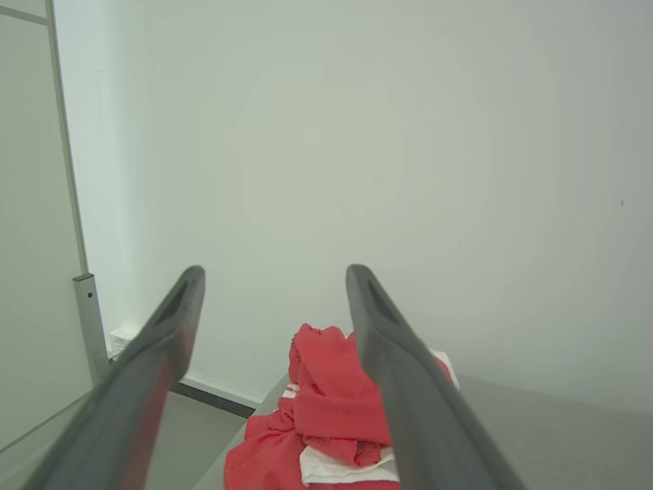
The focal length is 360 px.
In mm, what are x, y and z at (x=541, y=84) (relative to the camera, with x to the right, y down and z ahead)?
(296, -223, 536)

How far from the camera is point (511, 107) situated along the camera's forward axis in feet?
1.809

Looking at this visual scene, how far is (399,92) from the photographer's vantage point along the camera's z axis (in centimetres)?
58.3

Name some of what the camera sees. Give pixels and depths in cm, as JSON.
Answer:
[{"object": "garment", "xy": [329, 413], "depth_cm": 31.7}]

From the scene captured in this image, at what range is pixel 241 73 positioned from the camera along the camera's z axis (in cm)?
63.9

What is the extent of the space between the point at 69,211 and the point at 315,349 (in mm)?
630

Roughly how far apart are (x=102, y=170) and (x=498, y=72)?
2.537 ft

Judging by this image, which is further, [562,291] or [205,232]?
[205,232]

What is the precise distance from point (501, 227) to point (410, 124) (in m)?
0.210

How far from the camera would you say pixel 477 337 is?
0.628 metres

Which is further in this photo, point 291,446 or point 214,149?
point 214,149

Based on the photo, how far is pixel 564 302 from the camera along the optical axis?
58.3cm

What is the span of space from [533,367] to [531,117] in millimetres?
383

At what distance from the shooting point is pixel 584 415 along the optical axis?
1.519 ft

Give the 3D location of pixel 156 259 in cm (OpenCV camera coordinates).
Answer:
(-39.7, 3.6, 79.2)

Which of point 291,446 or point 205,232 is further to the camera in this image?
point 205,232

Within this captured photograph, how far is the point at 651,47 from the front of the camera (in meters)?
0.495

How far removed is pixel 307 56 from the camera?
60.4 cm
